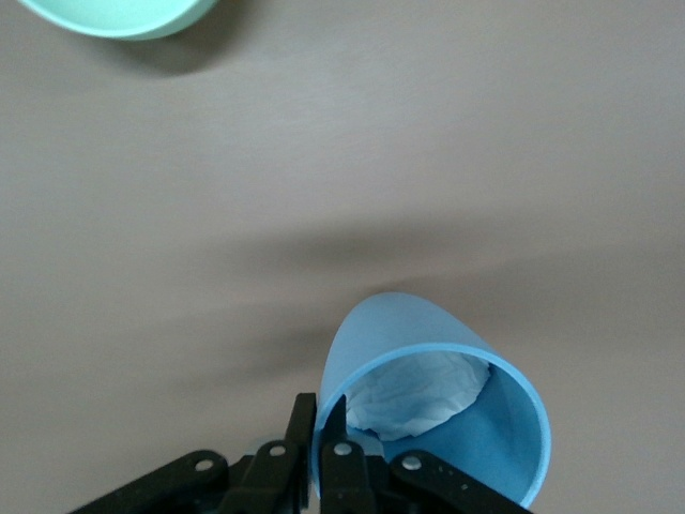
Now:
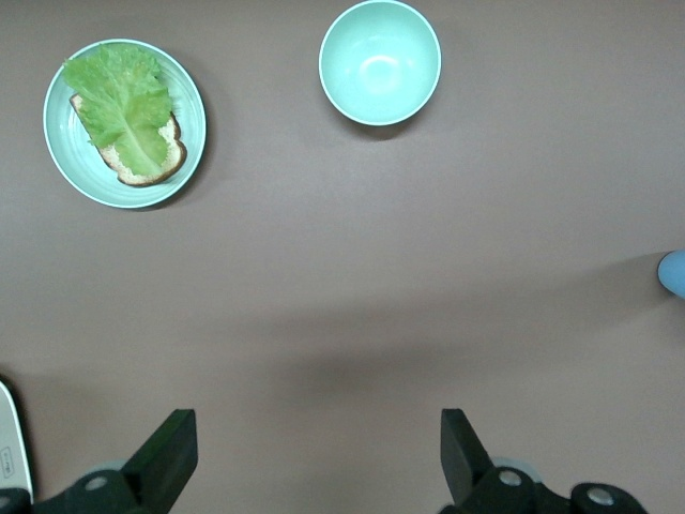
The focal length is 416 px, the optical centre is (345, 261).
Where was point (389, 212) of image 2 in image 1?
[206, 213]
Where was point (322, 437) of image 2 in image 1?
out of view
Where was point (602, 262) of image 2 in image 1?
[585, 283]
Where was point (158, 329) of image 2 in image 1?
out of view
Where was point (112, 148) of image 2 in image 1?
out of view
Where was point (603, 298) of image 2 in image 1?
[585, 340]
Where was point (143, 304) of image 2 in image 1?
out of view
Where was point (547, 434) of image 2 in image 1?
out of view
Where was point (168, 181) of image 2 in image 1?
out of view
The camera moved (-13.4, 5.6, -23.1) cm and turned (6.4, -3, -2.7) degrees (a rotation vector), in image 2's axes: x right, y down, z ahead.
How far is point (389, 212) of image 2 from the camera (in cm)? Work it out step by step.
In image 1: (206, 213)
Lens distortion: small
Without the rotation = (206, 213) rotated by (-6.4, 3, 2.7) degrees = (232, 254)
Parallax in x = 232 − 389 = -157 px
Pixels from centre = 232 − 345 = -113 px
Depth = (focal length × move right − pixels from centre × move ahead) / parallax = (416 × (-13.4) − (-113) × (-23.1)) / (-157) = (-5574.4 − 2610.3) / (-157) = -8184.7 / (-157) = 52.1 cm
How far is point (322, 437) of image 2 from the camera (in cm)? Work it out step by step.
In image 1: out of view, so can't triangulate
Estimated depth ≈ 55.7 cm
